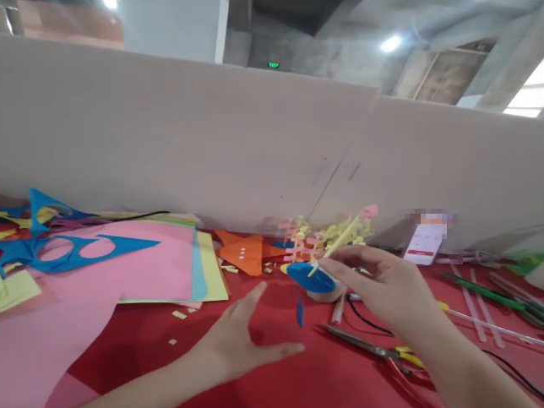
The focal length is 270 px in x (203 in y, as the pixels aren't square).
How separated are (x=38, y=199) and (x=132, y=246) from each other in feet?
0.62

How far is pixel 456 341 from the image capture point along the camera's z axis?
0.19 meters

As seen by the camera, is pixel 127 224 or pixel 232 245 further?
pixel 232 245

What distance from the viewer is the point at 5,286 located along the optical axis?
0.30 metres

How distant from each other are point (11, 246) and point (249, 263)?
40.5cm

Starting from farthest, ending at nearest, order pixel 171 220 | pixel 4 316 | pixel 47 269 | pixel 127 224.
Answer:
1. pixel 171 220
2. pixel 127 224
3. pixel 47 269
4. pixel 4 316

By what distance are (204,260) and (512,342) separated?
0.53 metres

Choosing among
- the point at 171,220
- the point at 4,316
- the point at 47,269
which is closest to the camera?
the point at 4,316

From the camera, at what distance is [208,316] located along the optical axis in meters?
0.36

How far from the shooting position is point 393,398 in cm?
27.5

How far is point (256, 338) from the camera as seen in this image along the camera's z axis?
323 mm

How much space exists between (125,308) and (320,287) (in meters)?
0.27

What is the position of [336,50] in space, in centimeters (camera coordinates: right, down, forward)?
(128.3, -415.6, 650.2)

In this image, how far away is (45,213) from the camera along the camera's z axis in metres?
0.51

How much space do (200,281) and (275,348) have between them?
21.0cm

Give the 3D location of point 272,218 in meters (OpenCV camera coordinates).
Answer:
(-0.002, 0.049, 0.625)

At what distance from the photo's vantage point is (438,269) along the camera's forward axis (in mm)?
629

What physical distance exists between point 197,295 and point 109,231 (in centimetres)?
23.5

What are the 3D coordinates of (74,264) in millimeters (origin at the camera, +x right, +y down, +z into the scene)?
(-304, 124, 366)

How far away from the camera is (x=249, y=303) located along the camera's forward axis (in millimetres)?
289

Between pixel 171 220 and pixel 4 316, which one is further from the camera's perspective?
pixel 171 220

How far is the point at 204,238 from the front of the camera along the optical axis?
53.4 cm

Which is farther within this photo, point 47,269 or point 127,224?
point 127,224
